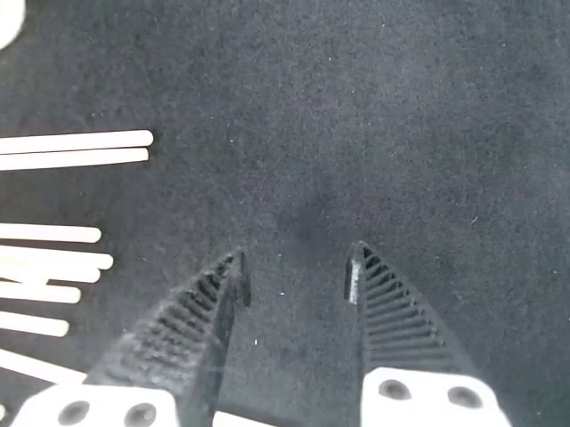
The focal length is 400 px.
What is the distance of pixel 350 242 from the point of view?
0.536ft

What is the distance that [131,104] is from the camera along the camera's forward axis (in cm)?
15.9

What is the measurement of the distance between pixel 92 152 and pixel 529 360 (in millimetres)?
195

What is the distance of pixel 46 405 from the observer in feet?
0.24

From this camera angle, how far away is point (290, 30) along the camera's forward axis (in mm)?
160

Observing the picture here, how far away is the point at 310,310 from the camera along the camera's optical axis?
0.16 meters

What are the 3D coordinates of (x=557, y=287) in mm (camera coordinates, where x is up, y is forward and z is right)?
(-33, 165, 113)

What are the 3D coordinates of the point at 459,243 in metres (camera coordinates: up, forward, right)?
(-0.014, 0.164, 0.072)

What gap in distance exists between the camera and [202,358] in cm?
8.9

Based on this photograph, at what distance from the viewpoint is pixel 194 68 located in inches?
6.28

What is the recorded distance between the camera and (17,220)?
0.16 metres

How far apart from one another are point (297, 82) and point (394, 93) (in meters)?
0.04

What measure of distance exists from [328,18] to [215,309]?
12.1cm

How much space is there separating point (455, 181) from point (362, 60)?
61 millimetres

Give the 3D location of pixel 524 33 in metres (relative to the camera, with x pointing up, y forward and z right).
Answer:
(0.070, 0.161, 0.097)

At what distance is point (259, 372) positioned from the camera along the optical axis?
0.16m

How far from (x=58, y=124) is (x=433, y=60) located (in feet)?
0.49
